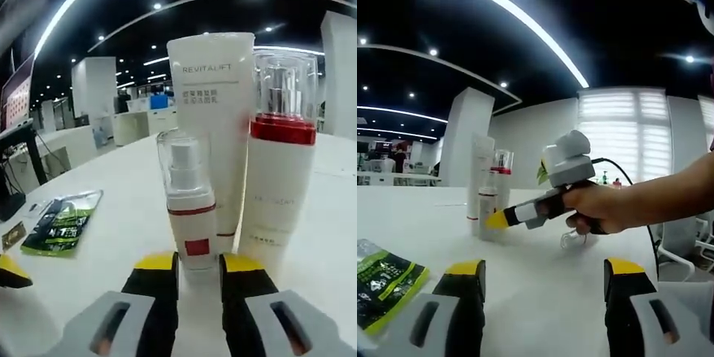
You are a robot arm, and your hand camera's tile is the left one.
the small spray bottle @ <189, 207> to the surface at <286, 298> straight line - 6.7 centimeters
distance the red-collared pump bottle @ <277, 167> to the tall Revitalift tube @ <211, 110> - 5.2 centimeters
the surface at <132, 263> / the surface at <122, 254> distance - 1.8 centimeters
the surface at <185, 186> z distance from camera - 9.0 centimeters
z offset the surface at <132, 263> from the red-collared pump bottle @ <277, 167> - 7.9 centimeters
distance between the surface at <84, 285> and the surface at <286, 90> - 22.4 centimeters
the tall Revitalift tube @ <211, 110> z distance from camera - 9.8 centimeters
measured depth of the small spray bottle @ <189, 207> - 9.2 centimeters
